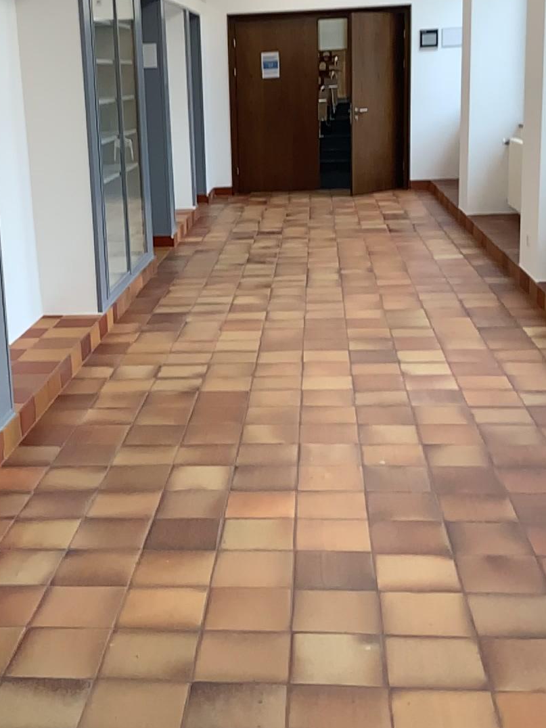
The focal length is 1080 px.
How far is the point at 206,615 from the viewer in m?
3.10

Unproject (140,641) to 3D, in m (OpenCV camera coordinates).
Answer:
(-0.36, 0.75, 2.97)

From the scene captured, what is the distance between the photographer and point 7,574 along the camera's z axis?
3.35m

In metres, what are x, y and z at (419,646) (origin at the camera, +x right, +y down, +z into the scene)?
(0.38, 0.74, 2.93)

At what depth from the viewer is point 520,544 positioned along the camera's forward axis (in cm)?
352

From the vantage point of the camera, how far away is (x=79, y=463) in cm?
429

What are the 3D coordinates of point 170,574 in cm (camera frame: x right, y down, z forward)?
(-32, 65, 335)

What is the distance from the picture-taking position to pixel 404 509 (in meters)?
3.81

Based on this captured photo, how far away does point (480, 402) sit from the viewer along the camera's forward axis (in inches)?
192

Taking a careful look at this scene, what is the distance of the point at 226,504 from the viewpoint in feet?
12.7

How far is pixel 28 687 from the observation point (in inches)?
108

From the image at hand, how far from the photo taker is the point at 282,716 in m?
2.62
